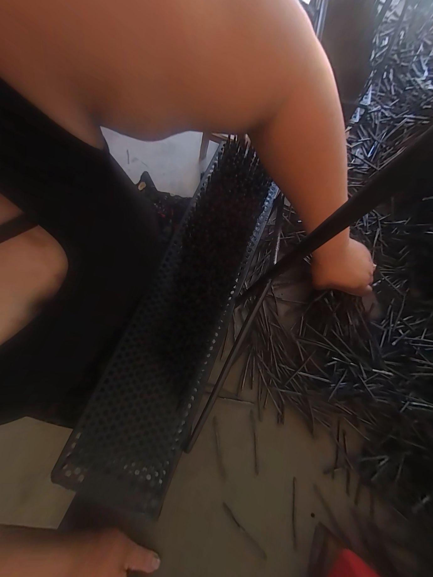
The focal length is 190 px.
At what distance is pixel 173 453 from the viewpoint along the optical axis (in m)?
0.256

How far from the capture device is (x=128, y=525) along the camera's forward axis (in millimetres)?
312

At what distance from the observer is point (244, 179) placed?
340 millimetres

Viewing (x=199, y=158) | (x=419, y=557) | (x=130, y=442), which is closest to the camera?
(x=130, y=442)

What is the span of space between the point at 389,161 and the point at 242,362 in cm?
57.0

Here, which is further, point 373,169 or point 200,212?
point 373,169

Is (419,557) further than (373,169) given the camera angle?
No

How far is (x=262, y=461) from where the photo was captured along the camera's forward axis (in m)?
0.336

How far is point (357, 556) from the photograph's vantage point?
306mm

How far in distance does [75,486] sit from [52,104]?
0.447 meters

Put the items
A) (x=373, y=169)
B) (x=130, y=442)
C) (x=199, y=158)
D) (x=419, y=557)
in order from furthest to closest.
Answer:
(x=199, y=158) → (x=373, y=169) → (x=419, y=557) → (x=130, y=442)

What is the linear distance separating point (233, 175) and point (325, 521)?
605 mm

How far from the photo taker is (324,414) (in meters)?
0.350

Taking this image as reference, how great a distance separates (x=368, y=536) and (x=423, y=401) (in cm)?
23.9

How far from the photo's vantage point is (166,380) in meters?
0.286

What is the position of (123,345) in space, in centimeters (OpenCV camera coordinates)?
(-14.2, 8.7, 29.2)

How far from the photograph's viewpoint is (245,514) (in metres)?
0.313

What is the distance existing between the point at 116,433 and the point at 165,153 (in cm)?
121.6

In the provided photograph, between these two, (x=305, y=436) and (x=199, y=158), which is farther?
(x=199, y=158)

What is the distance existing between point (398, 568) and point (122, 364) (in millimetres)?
548

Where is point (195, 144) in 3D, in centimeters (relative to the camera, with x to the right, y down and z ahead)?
(-11.2, -77.1, 102.8)

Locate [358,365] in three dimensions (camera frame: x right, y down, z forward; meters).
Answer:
(0.253, 0.137, 0.344)

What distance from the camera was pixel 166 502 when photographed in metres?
0.333
